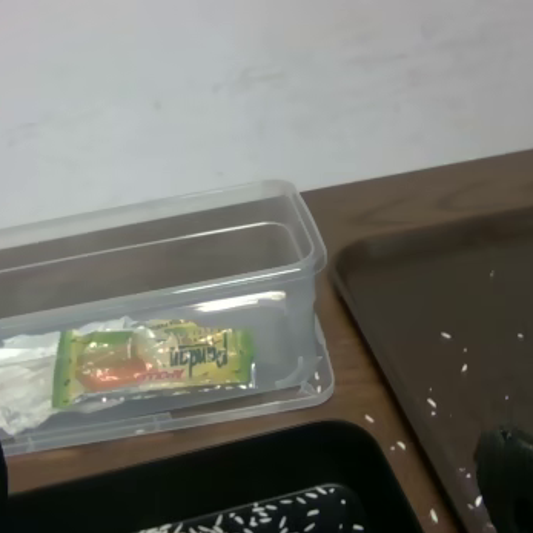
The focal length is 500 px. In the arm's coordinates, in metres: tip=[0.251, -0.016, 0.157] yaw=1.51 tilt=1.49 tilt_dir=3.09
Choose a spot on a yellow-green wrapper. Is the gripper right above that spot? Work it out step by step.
Yellow-green wrapper: pixel (154, 361)
Where the gripper would land: below the picture
Error right in the picture ≈ -0.074 m
Error up in the picture ≈ 0.200 m
Picture right, in the arm's axes = (cos(yaw), sin(yaw)) = (cos(1.51), sin(1.51)) = (0.061, 0.998)
Picture up, in the arm's axes = (-sin(yaw), cos(yaw)) = (-0.998, 0.061)
Move = error right × picture right + error up × picture up = -0.074 × (0.061, 0.998) + 0.200 × (-0.998, 0.061) = (-0.204, -0.062) m
Goal = tip + move = (0.251, -0.016) + (-0.204, -0.062) = (0.047, -0.078) m
Distance to move = √((-0.204)² + (-0.062)²) = 0.213 m
Lined up (within 0.02 m)? 0.213 ≥ 0.02, so no
